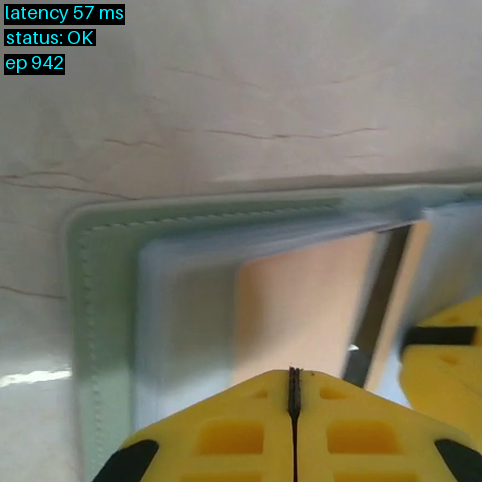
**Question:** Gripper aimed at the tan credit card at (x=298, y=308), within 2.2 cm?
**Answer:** Yes

